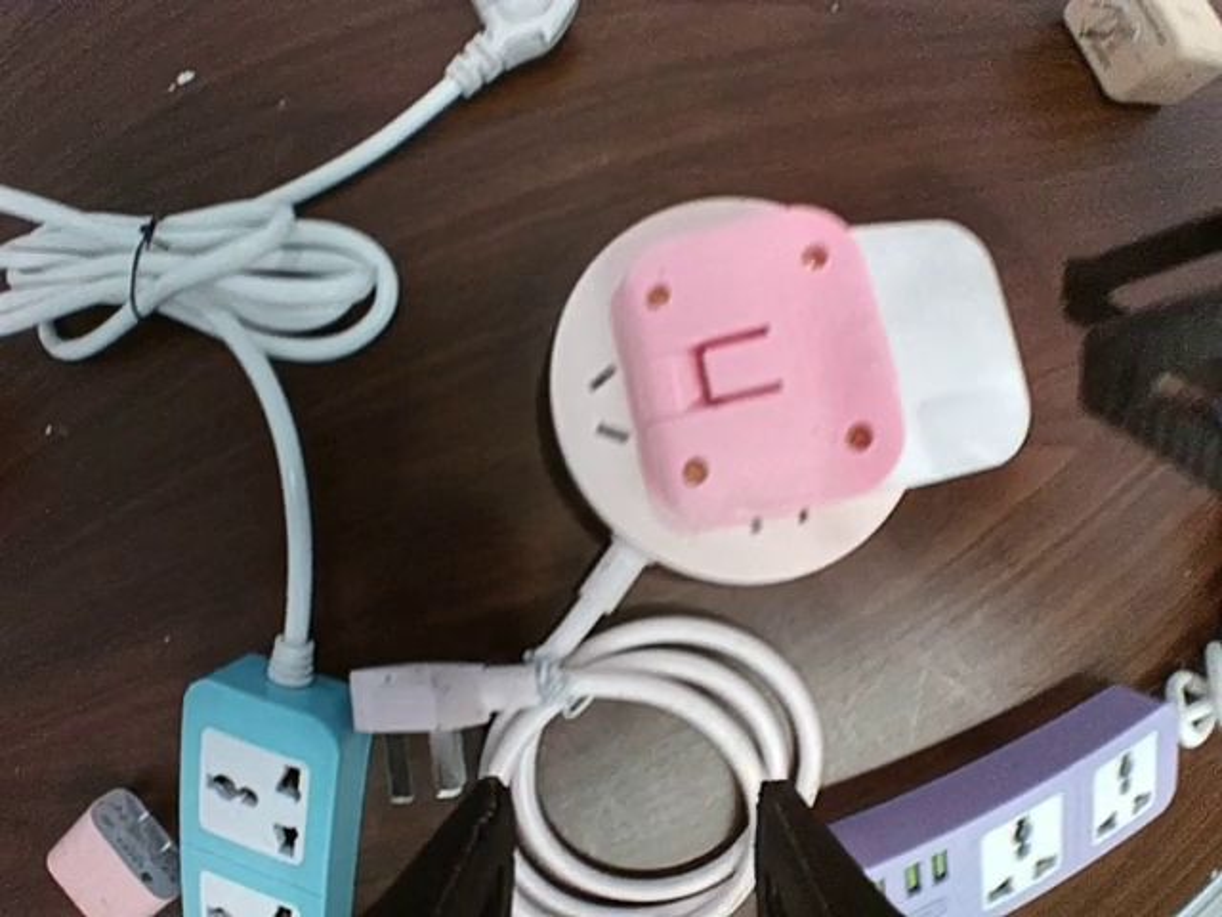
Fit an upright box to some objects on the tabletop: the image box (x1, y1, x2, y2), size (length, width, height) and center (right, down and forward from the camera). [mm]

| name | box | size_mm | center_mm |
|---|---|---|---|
| pink plug adapter | [613, 206, 905, 529] | [64, 53, 62] | [30, -18, 155] |

